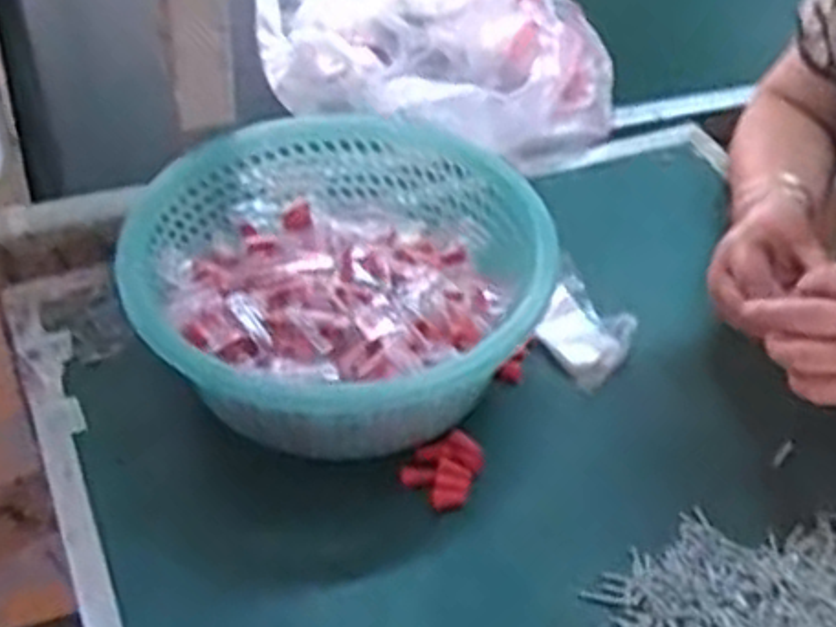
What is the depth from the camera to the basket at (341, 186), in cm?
78.8
